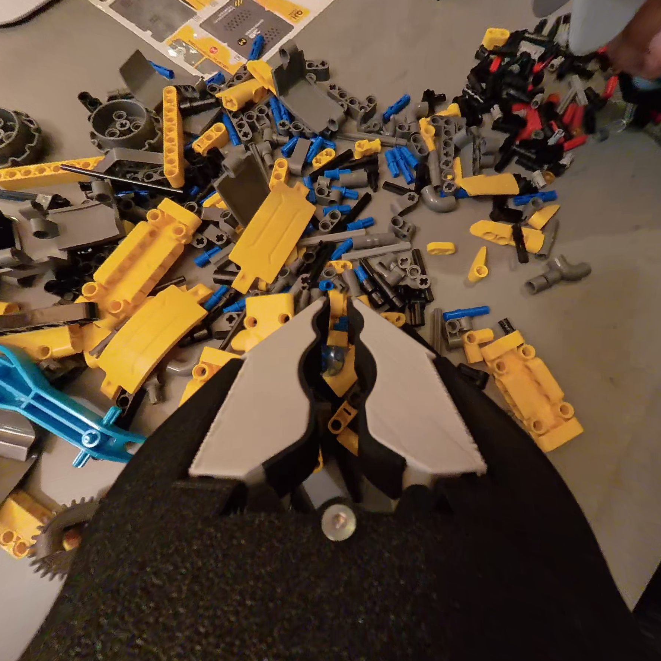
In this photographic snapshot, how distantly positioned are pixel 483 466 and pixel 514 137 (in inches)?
8.16

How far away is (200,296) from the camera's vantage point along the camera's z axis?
158 millimetres

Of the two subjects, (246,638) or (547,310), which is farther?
(547,310)

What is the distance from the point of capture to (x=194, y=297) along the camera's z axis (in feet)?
0.515

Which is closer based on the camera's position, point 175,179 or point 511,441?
point 511,441

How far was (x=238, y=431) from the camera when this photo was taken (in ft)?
0.239

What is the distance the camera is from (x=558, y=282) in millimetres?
165

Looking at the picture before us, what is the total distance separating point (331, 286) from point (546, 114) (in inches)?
7.04

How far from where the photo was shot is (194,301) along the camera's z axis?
0.506ft

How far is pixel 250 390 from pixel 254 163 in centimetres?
11.3

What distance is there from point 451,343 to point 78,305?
0.177 meters

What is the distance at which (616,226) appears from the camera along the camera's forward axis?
0.564 feet

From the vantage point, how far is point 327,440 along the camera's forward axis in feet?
0.478

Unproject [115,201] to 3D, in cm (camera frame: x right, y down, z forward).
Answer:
(-10.8, -6.6, 15.6)

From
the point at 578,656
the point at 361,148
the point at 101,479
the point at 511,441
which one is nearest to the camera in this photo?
the point at 578,656

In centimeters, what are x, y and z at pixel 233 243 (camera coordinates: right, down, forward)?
(-5.3, -4.8, 16.6)

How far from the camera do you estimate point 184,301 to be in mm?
154

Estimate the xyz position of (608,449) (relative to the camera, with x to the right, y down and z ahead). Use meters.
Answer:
(0.140, 0.059, 0.145)

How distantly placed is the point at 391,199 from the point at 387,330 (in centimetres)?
10.6

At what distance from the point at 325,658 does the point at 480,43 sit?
0.309 metres

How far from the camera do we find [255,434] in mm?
72

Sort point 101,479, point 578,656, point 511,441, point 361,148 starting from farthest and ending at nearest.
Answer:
point 361,148 → point 101,479 → point 511,441 → point 578,656

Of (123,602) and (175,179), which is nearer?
(123,602)
